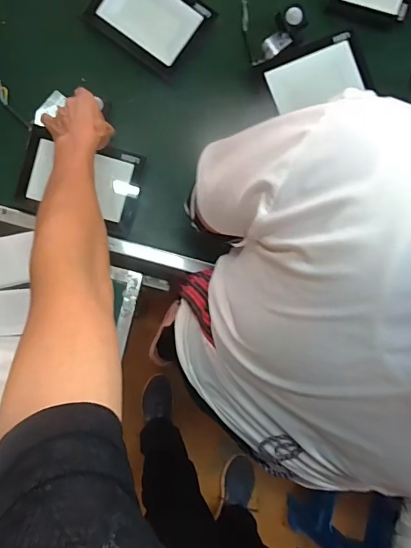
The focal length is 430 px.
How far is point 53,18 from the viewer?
69.8cm

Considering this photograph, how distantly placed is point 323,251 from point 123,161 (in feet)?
1.452

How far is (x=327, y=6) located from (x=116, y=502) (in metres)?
0.818

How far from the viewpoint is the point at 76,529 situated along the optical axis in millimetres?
192

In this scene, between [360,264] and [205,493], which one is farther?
[205,493]

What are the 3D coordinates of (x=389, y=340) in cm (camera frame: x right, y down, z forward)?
(12.6, 4.6, 31.1)

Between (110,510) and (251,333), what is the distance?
0.229 meters

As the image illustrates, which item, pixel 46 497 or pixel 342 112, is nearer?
pixel 46 497

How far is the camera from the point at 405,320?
293mm

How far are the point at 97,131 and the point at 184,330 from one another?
29.2 cm

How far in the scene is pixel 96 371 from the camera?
275 millimetres

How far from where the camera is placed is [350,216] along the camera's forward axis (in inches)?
11.37

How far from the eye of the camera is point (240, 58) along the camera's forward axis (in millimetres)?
712

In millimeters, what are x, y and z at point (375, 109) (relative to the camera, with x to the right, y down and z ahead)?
(114, -111, 302)

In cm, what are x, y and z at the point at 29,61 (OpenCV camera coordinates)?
(-29.4, -35.5, 69.1)

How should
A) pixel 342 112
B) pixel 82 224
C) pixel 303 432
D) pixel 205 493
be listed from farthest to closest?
pixel 205 493 → pixel 303 432 → pixel 82 224 → pixel 342 112

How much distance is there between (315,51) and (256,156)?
18.39 inches

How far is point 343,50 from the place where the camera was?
28.42 inches

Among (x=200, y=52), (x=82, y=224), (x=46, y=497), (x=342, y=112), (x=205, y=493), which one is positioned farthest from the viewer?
(x=205, y=493)

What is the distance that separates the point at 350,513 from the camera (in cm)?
117.5

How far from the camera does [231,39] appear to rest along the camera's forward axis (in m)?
0.718

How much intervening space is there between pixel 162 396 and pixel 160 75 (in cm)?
93.3

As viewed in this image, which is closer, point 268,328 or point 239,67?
point 268,328
